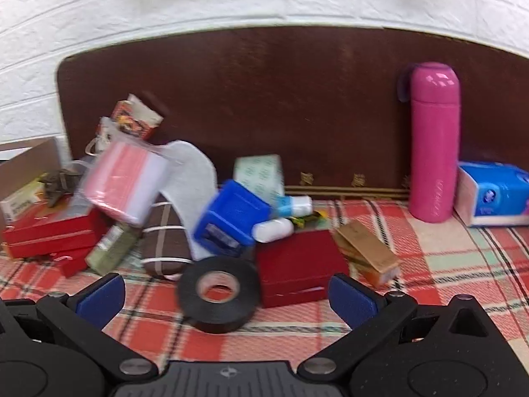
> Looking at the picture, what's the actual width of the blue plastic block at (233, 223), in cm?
5.0 cm
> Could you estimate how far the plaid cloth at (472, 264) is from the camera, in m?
0.263 m
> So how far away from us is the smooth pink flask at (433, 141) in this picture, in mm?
308 mm
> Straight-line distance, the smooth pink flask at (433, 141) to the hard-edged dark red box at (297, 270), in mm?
227 mm
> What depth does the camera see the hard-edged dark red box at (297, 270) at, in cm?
26.7 cm
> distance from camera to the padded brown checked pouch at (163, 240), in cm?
32.3 cm
